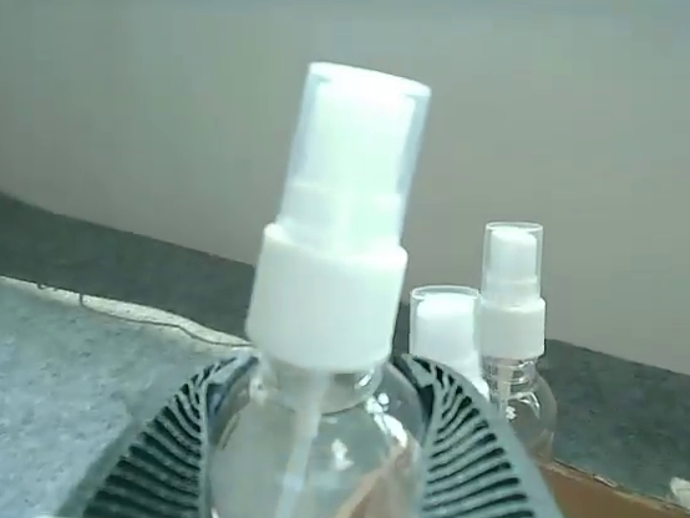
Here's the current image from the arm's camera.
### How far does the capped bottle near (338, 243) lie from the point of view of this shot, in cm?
Approx. 8.9 centimeters.

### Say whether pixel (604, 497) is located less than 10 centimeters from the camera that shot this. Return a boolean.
False

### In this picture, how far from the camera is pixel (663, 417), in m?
Approx. 0.310 meters.

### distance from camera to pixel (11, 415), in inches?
Approx. 12.2 inches.

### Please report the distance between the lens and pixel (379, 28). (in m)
Approx. 0.350 meters.

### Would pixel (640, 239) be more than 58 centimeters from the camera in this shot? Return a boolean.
False

